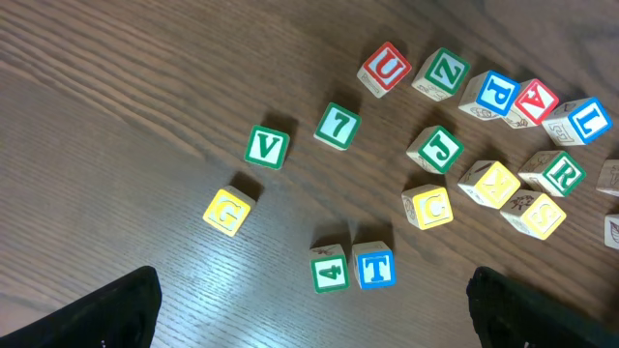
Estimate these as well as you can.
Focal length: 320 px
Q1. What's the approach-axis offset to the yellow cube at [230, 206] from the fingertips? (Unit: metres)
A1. 0.15 metres

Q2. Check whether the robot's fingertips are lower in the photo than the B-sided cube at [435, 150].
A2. yes

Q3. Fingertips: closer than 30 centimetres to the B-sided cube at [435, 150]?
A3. yes

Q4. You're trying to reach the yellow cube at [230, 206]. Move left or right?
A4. left

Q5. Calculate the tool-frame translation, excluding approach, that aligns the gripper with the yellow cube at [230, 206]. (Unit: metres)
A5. 0.07 metres to the left, 0.06 metres down

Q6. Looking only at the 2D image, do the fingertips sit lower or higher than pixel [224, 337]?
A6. higher

